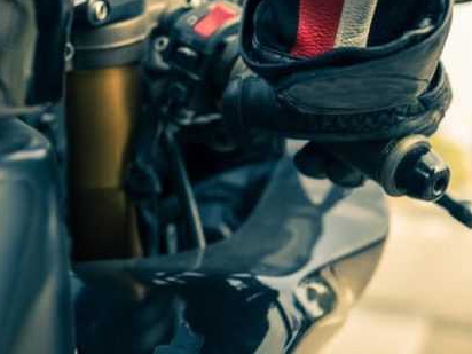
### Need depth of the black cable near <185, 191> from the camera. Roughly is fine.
120 cm

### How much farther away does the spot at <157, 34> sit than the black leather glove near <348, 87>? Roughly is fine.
24 cm

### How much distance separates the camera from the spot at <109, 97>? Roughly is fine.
115 cm

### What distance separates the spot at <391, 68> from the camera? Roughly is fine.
92 cm

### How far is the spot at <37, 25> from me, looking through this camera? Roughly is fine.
86 cm

